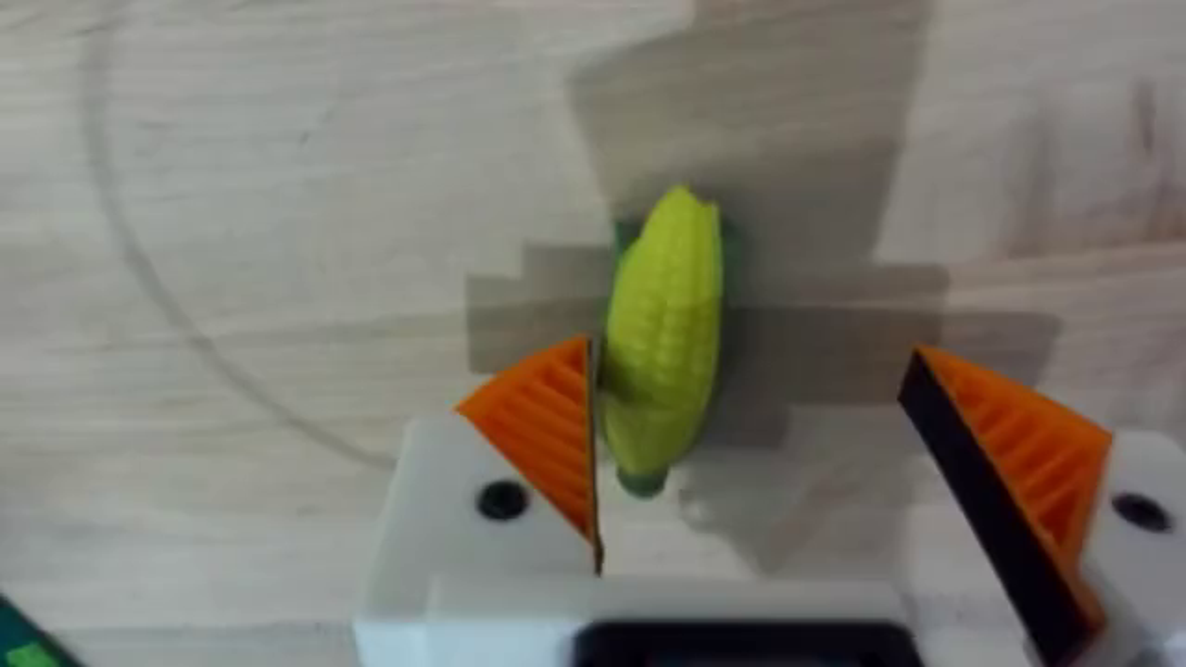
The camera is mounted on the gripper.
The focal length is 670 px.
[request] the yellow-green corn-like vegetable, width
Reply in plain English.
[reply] That'd be about 3.1 cm.
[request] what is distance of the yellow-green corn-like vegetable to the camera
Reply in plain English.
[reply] 17.8 cm or so.
